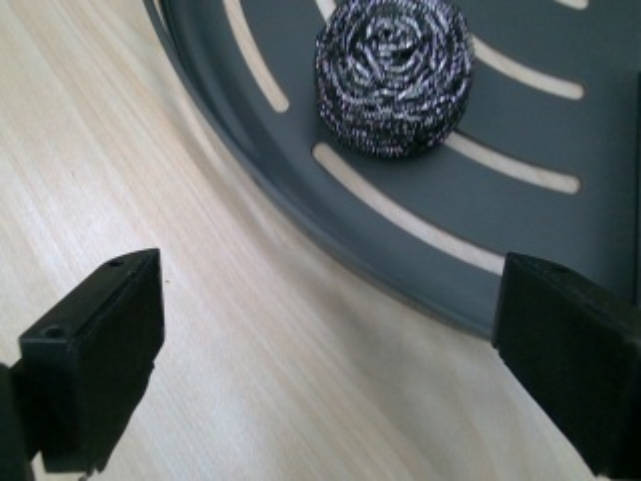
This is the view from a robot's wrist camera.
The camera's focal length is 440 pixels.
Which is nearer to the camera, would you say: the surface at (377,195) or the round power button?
I can't find the round power button in this picture.

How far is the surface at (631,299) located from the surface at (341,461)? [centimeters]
~13 centimetres

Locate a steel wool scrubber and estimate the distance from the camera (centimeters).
(393,77), 15 centimetres

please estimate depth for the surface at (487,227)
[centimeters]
The camera is 18 centimetres from the surface at (487,227).

